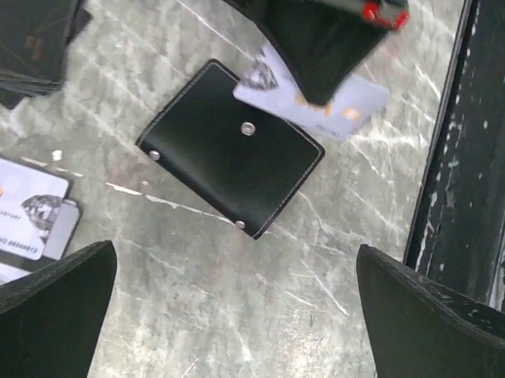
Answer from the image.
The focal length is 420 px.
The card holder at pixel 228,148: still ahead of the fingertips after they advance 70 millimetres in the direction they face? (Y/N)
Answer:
Y
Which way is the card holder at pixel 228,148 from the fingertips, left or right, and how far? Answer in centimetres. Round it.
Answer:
left 1
